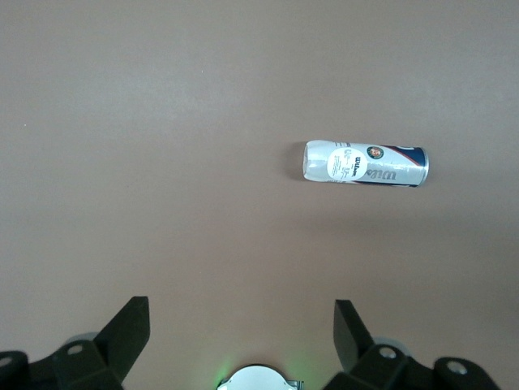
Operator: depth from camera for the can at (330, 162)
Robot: About 0.547m from the camera.
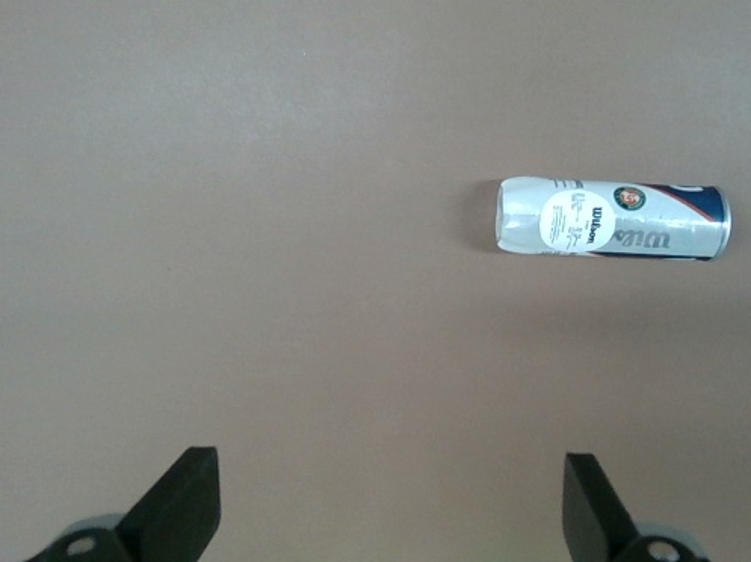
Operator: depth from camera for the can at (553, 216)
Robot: About 0.543m from the camera.
